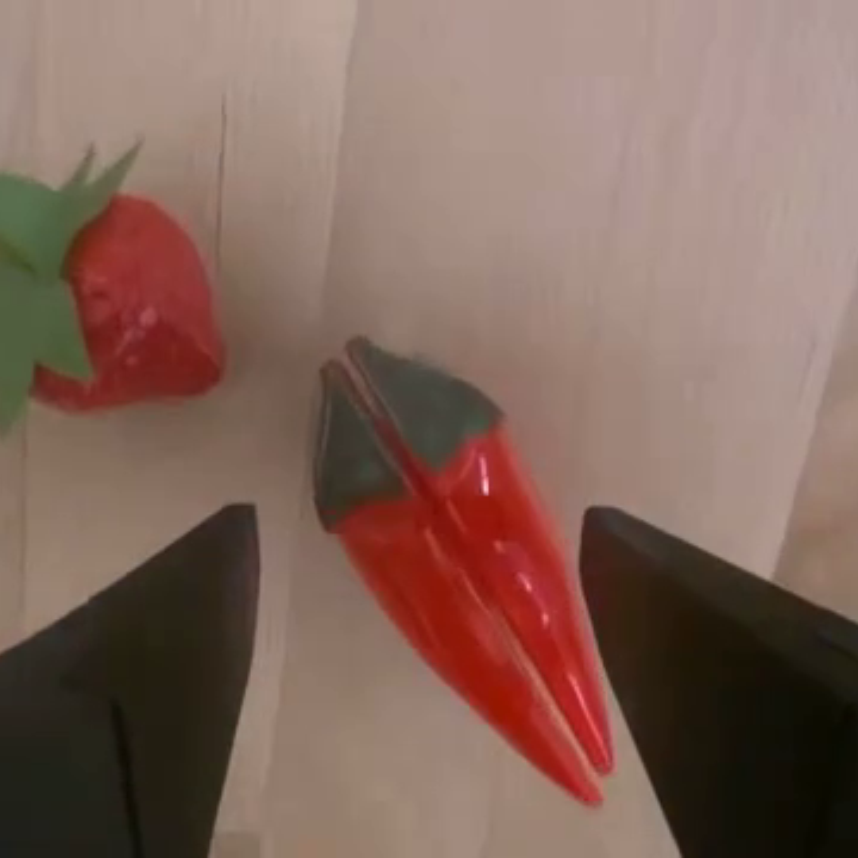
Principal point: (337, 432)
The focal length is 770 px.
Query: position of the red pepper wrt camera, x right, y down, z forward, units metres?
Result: (0.020, 0.021, 0.112)
